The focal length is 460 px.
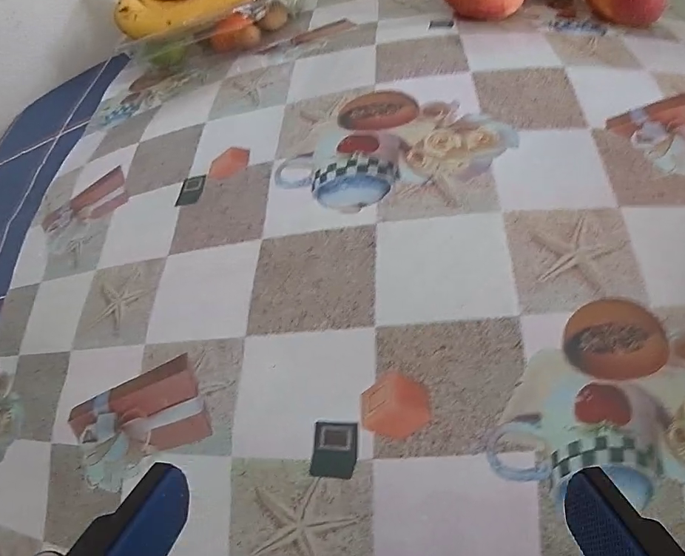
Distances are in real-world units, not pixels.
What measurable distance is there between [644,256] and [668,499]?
0.119m

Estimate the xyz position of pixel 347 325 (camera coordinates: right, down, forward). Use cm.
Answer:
(0.2, 2.3, 21.4)

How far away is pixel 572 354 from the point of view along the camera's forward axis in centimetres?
17.9

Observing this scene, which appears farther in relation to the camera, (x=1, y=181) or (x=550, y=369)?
(x=1, y=181)

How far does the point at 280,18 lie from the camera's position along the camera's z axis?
39.7 cm

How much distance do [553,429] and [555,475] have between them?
0.063 ft

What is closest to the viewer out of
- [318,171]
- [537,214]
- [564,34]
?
[537,214]

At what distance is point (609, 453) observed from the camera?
0.497 feet

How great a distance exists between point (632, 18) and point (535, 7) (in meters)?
0.091

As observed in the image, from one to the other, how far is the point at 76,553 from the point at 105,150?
0.388m

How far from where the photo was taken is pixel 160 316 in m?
0.250

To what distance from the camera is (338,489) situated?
174 millimetres

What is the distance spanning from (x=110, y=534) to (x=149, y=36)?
43.3cm

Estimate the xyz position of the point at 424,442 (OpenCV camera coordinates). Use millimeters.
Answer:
(33, 67, 176)

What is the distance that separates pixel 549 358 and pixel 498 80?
196mm

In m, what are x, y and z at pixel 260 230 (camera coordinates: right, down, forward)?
(-0.048, -0.028, 0.263)

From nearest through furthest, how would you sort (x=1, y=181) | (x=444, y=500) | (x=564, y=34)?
1. (x=444, y=500)
2. (x=564, y=34)
3. (x=1, y=181)

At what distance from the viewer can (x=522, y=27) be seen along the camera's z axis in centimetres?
31.3

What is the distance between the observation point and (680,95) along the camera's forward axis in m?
0.233

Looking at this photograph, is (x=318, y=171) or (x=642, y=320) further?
(x=318, y=171)

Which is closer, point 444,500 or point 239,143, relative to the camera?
point 444,500

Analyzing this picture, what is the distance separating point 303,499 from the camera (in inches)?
6.91

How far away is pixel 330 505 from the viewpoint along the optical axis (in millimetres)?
172
